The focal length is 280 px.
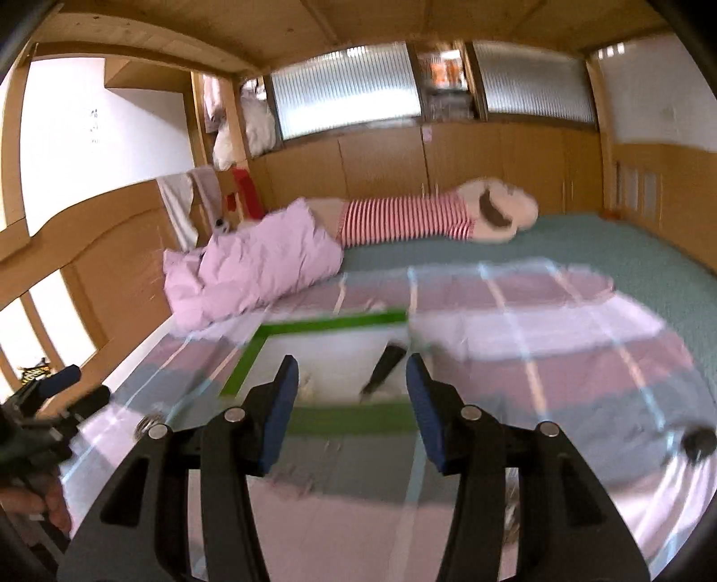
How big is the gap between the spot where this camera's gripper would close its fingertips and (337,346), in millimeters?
379

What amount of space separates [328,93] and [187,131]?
80.26 inches

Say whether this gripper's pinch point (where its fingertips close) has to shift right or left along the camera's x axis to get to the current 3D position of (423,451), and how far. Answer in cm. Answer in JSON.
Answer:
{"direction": "right", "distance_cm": 8.5}

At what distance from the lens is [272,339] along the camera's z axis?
514mm

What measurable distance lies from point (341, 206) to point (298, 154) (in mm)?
386

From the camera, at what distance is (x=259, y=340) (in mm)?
488

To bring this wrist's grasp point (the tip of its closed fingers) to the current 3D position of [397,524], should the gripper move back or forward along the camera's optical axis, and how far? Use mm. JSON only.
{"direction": "forward", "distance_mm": 81}

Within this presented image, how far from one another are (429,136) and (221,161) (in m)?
1.040

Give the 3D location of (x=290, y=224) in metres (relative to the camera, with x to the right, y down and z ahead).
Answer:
(-0.202, -0.214, 0.842)

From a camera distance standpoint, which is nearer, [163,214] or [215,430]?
[215,430]

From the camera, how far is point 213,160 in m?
1.247

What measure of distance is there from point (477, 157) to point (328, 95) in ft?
2.559

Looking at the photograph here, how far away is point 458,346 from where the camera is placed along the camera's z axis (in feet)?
1.478

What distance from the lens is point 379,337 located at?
491 millimetres

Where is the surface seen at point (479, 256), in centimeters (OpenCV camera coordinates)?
(38.8, -10.9, 78.8)

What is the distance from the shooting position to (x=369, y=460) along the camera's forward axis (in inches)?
11.70

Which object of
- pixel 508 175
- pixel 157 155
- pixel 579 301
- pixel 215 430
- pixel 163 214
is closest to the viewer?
pixel 215 430

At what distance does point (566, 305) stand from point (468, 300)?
0.233 metres

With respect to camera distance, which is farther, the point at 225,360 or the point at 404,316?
the point at 225,360

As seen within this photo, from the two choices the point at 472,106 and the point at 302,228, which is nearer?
the point at 302,228

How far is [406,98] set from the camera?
3.509 feet

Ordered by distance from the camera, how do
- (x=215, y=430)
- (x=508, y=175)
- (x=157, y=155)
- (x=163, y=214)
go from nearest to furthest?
(x=215, y=430) < (x=163, y=214) < (x=508, y=175) < (x=157, y=155)

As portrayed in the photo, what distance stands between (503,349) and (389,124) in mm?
1163

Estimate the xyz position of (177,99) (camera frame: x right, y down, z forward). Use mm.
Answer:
(-1830, -2000, 1883)

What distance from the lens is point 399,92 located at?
106.2cm

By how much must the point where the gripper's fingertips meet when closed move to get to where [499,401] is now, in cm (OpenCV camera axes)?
(18.6, 10.5, 17.1)

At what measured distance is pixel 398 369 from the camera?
1.431 ft
